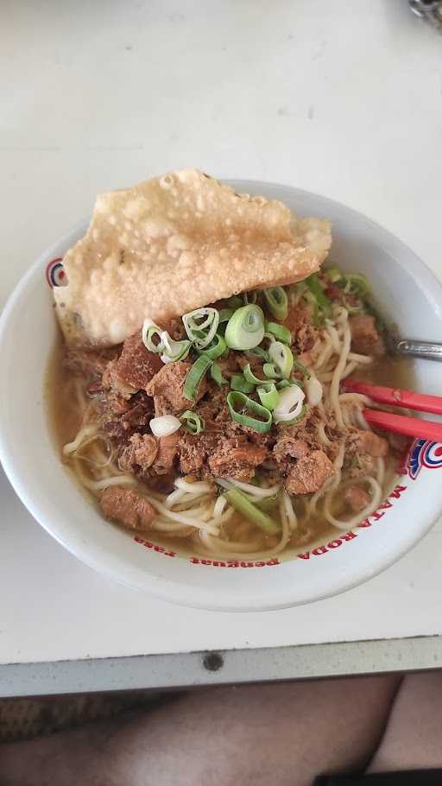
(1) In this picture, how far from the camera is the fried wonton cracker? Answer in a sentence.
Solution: The camera is separated from the fried wonton cracker by 35.4 cm.
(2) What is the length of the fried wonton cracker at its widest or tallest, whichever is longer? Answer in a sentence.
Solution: In the real world, the longest dimension of the fried wonton cracker is about 11.5 cm.
